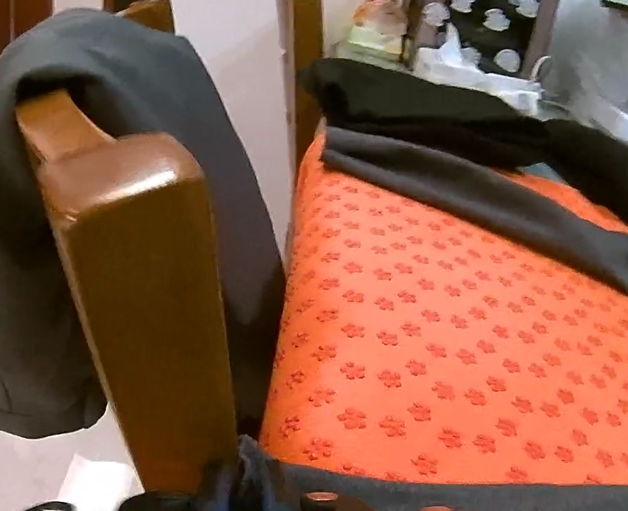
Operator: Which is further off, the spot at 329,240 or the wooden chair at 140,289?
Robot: spot at 329,240
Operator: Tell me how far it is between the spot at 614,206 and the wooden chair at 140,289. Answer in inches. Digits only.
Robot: 23.5
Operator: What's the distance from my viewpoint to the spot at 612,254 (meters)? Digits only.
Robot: 0.433
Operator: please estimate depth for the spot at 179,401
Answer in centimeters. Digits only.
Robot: 13.8
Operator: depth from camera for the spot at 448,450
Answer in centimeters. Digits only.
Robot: 21.5
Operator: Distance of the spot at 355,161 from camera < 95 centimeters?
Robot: yes
